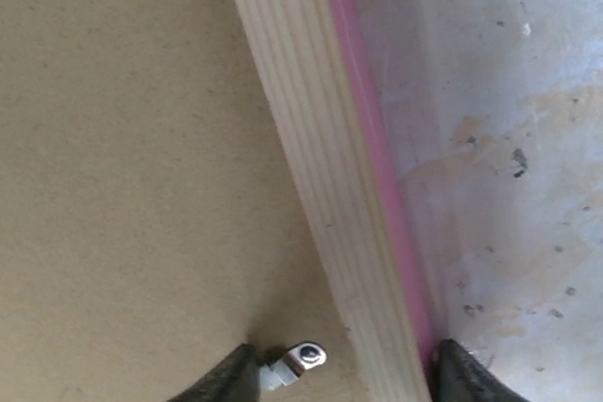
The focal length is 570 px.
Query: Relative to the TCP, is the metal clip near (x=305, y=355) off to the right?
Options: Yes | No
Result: No
